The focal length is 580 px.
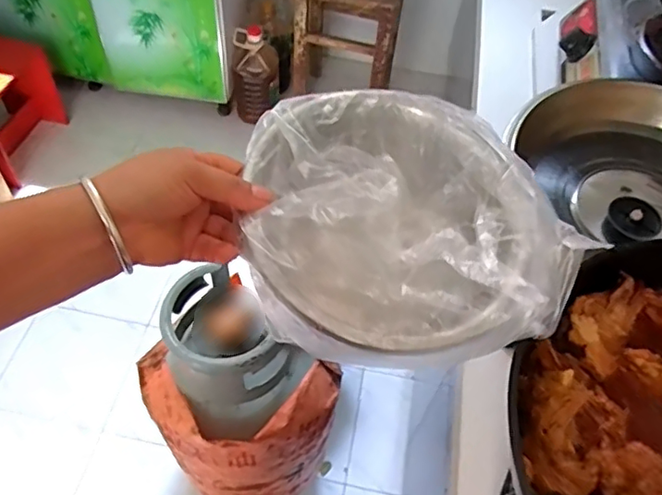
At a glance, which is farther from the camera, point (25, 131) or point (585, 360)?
point (25, 131)

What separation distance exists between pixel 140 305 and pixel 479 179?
1264mm

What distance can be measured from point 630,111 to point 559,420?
0.499m

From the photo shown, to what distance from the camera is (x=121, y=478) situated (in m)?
1.346

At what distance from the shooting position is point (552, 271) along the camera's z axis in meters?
0.415

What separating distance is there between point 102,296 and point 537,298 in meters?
1.319

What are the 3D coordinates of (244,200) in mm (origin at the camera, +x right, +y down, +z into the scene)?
(-58, -32, 390)

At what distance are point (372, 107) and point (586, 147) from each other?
50.1cm

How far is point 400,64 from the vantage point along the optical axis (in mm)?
2373

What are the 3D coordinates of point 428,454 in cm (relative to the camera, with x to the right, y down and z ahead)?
(21.9, 46.6, 129.8)

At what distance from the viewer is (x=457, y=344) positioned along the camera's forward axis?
388mm

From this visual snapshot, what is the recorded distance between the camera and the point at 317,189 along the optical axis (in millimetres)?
385

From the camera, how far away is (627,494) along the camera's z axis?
0.406m

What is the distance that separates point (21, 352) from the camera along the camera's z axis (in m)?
1.440

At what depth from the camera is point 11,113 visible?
1935mm

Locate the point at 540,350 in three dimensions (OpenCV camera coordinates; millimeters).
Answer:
(183, 90, 506)

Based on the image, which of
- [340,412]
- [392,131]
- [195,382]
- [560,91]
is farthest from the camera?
[340,412]

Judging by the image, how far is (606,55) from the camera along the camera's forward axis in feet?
3.007

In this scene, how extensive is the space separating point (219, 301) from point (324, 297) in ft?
1.874

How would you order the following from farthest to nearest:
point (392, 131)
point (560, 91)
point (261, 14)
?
1. point (261, 14)
2. point (560, 91)
3. point (392, 131)

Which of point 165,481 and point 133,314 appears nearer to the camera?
point 165,481

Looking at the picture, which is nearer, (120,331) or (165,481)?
(165,481)

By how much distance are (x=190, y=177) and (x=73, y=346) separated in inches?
50.84
